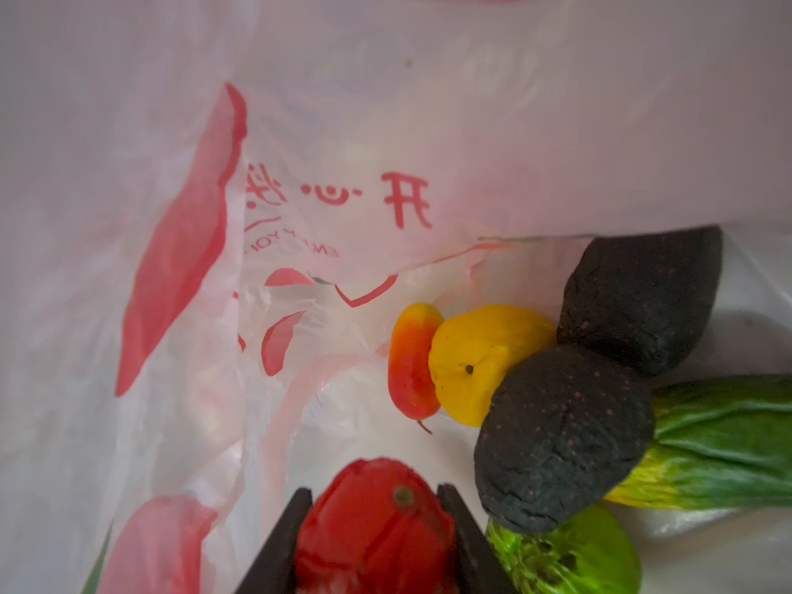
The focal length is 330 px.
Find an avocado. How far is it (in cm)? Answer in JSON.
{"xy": [592, 390], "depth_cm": 13.3}
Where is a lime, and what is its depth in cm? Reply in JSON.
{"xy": [571, 555], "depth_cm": 15.3}
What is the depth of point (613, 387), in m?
0.132
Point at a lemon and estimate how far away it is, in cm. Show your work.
Position in the image: (478, 361)
Endpoints: (438, 400), (521, 308)
Span in pixels = sqrt((521 - 438)^2 + (400 - 308)^2) = 124 px
Physical span ≈ 7.3 cm
Depth = focal length * physical span / span in pixels = 330 * 7.3 / 124 = 19.4 cm
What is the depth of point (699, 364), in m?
0.158
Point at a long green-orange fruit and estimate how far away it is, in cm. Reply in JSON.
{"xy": [756, 437], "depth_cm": 12.9}
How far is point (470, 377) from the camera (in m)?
0.193
